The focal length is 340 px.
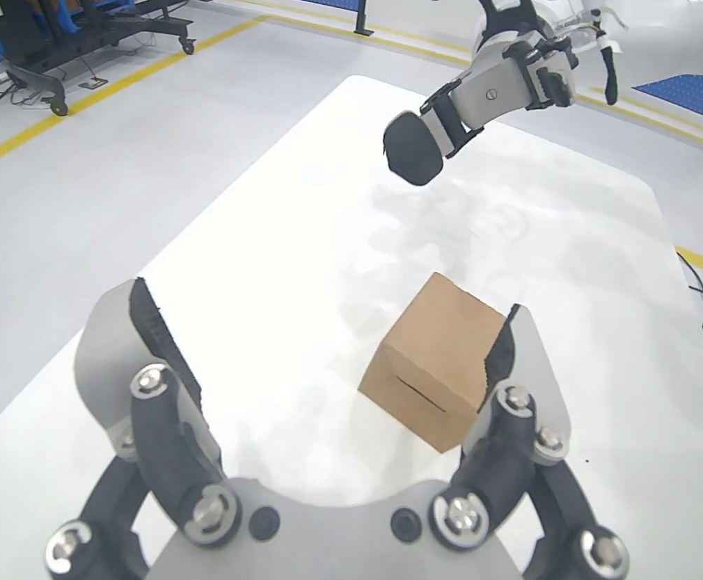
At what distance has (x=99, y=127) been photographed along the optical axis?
4.801 feet

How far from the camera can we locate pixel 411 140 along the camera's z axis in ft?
0.92

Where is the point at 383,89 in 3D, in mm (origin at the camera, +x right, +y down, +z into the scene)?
(62, -380, 624)

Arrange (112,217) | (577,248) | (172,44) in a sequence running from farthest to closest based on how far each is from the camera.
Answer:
1. (172,44)
2. (112,217)
3. (577,248)

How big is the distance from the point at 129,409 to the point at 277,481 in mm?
179

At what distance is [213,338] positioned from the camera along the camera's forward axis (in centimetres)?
27.4

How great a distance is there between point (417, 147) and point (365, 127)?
28.7cm

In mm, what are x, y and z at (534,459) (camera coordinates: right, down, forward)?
(44, 40, 79)

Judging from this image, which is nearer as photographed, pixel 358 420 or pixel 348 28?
pixel 358 420

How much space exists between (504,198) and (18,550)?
59.3 cm

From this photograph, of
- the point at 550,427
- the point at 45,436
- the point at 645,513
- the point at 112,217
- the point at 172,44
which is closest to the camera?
the point at 550,427

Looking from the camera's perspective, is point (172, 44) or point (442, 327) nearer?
point (442, 327)

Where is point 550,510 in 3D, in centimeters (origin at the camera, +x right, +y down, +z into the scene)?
(4.6, 5.0, 7.5)

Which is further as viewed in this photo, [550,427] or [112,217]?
[112,217]

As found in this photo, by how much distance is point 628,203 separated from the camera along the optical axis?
541 millimetres

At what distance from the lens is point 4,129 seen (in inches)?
54.06

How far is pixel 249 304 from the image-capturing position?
0.30 m

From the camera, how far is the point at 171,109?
163.3 cm

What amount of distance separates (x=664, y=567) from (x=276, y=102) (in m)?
2.13

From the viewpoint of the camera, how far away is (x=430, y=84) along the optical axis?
7.424 feet

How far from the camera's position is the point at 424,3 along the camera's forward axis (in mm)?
2464

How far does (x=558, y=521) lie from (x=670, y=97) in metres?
3.62

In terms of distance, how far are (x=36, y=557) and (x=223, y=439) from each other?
0.405 feet
